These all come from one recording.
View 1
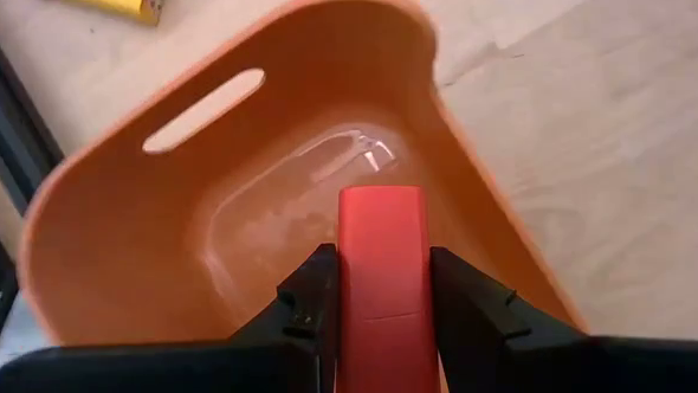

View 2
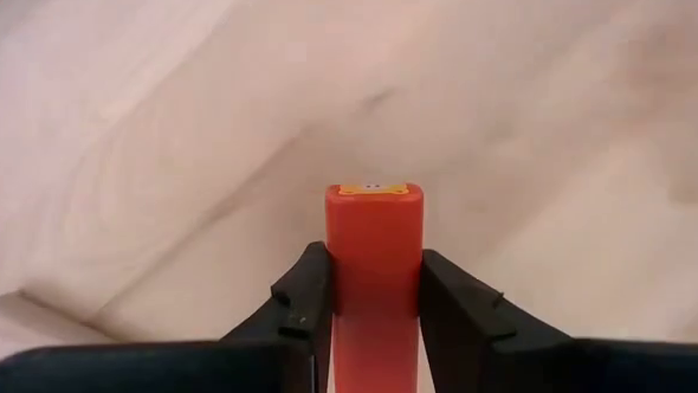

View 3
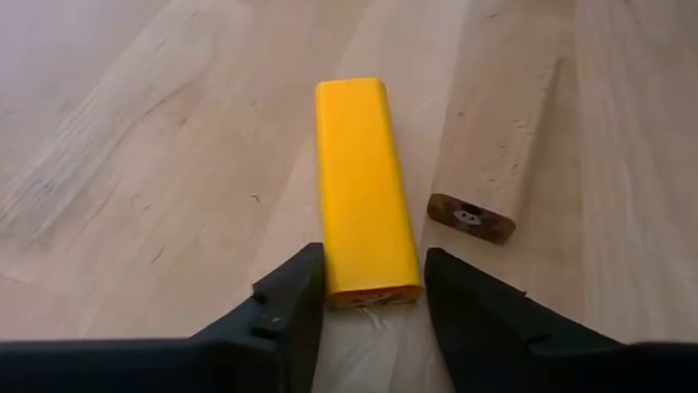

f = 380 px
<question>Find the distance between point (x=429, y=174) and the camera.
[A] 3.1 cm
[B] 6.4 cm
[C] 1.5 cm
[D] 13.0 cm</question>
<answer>D</answer>
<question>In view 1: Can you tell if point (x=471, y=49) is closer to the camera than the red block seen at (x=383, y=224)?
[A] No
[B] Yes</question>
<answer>A</answer>
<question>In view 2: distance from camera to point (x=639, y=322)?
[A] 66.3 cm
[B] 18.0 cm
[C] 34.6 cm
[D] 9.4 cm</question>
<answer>B</answer>
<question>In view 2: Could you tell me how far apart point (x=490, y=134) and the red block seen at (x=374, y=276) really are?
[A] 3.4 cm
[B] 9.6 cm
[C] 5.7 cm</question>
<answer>B</answer>
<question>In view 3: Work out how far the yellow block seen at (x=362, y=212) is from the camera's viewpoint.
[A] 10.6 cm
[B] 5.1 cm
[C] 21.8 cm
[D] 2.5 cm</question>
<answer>A</answer>
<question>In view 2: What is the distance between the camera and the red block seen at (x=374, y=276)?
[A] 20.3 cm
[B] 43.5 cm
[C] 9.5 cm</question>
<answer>C</answer>
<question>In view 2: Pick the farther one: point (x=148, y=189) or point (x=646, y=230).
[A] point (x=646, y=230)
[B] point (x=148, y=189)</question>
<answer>A</answer>
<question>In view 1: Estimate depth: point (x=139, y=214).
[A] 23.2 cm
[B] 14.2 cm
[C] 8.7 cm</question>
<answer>B</answer>
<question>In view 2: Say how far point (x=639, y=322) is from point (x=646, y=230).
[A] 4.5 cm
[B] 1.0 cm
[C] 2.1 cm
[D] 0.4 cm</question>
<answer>A</answer>
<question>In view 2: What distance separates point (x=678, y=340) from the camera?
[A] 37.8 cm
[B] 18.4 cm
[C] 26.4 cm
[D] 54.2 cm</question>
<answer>B</answer>
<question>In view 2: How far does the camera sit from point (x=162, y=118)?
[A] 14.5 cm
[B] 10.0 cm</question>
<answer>A</answer>
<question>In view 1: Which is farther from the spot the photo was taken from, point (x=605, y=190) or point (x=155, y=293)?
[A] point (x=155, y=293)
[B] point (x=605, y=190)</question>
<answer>B</answer>
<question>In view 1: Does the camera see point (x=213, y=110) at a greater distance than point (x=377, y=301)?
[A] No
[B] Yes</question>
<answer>B</answer>
